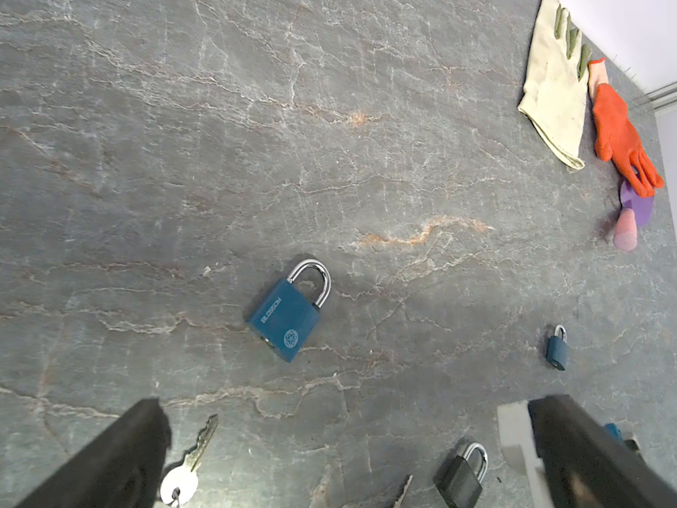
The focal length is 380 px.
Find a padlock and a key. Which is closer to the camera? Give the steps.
Padlock: pixel (283, 319), depth: about 24.3 cm
Key: pixel (181, 480), depth: about 20.7 cm
Compare the depths: 20.7 < 24.3
Closer: key
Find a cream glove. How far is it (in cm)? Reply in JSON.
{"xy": [554, 88], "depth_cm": 52.3}
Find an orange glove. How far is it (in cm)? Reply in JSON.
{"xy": [617, 145], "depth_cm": 59.0}
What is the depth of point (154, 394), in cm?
20.9
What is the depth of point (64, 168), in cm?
21.0
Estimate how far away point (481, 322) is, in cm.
36.0
